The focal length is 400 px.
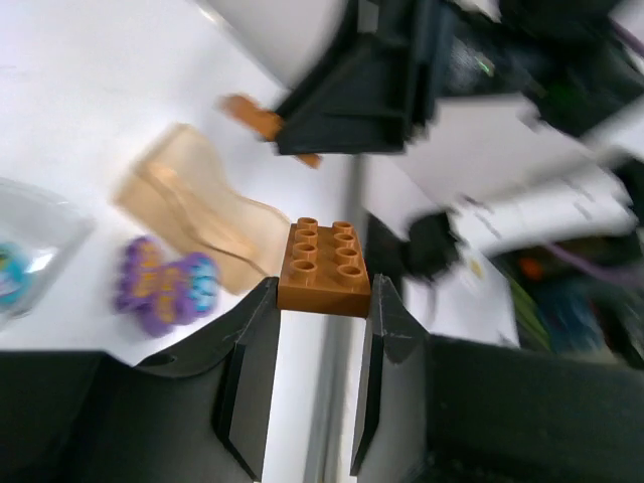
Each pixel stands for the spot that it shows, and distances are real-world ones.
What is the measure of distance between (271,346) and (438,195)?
81.3 centimetres

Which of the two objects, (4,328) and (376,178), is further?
(376,178)

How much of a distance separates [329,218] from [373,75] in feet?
1.21

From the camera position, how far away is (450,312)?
765mm

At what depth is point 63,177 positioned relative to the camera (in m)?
0.33

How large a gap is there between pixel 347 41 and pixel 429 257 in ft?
1.10

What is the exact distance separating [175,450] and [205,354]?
0.091ft

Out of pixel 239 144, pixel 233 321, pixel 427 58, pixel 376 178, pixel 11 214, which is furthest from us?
pixel 376 178

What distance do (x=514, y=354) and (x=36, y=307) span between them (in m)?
0.34

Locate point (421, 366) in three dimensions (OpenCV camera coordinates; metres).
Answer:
(0.010, 0.012, 0.038)

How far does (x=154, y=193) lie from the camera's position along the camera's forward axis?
0.39 m

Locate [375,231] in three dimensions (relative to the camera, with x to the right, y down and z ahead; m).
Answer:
(0.089, -0.022, 0.656)

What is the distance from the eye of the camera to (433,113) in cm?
24.2

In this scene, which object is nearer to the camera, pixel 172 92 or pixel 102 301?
pixel 102 301

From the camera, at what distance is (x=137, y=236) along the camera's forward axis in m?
0.34

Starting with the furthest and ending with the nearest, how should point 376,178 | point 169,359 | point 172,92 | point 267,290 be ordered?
point 376,178, point 172,92, point 267,290, point 169,359

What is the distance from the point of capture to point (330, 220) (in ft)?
1.94

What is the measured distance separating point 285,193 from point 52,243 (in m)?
0.29

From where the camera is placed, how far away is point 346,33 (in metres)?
0.25

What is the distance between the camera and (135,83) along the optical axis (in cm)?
41.5

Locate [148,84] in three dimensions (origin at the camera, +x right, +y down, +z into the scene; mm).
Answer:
(-190, -176, 428)

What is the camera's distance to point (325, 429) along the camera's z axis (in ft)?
1.45

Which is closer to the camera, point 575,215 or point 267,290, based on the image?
point 267,290
